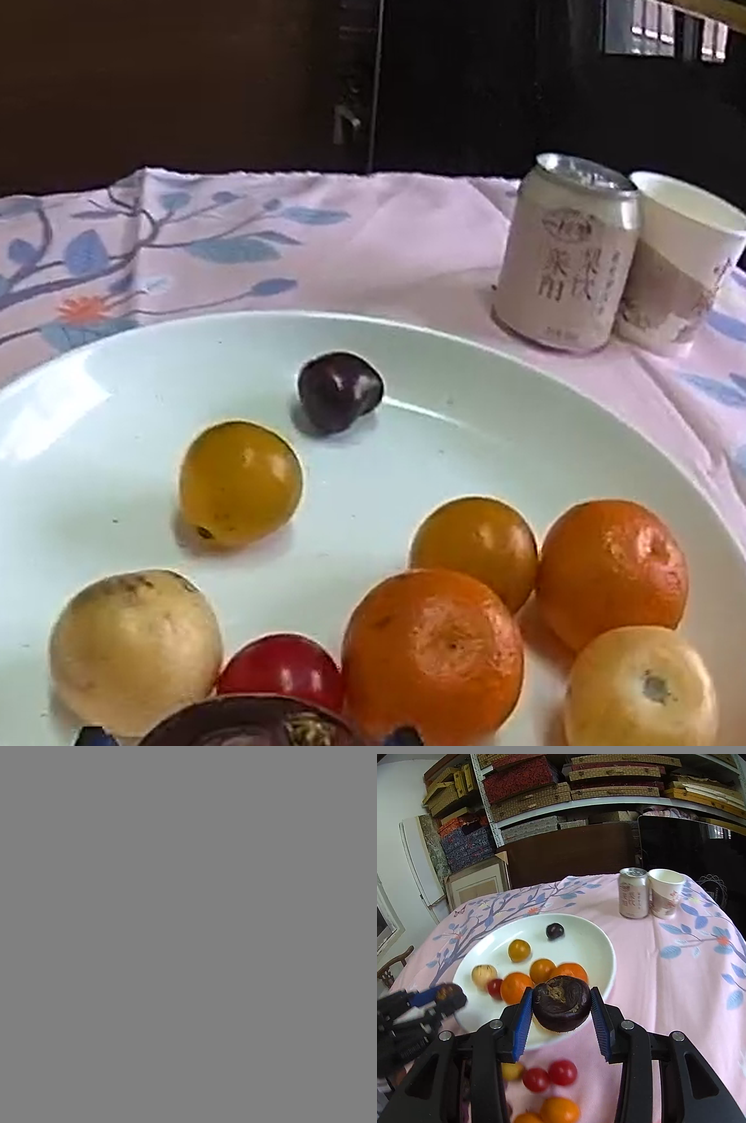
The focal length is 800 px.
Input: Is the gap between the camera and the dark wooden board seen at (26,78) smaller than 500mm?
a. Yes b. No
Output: b
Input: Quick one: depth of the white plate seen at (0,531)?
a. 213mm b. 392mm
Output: a
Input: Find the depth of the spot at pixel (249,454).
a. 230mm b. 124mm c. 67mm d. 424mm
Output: a
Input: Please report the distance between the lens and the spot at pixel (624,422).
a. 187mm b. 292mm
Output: b
